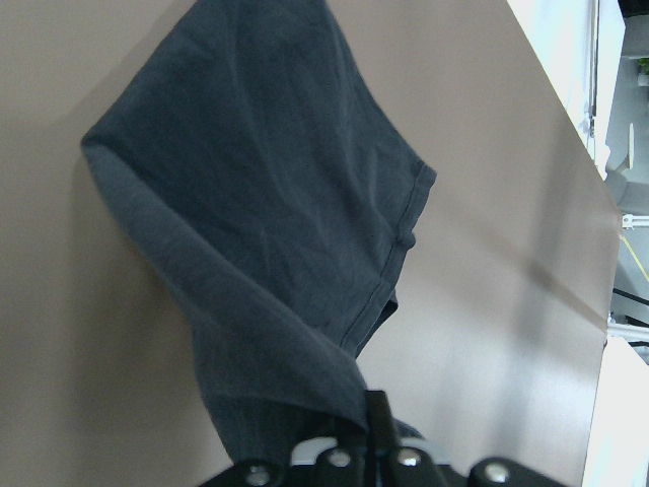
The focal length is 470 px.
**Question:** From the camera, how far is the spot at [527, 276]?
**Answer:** Approximately 0.681 m

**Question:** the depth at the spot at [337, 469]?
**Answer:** Approximately 0.105 m

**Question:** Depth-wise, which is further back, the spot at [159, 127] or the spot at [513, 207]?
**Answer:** The spot at [513, 207]

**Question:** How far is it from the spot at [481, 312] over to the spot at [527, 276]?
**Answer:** Approximately 0.154 m

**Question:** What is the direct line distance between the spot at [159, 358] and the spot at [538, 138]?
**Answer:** Approximately 0.632 m

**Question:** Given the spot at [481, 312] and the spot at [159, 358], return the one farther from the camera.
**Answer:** The spot at [481, 312]

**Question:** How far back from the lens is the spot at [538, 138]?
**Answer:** Approximately 0.695 m

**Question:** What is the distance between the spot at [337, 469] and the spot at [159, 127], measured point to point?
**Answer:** Approximately 0.199 m

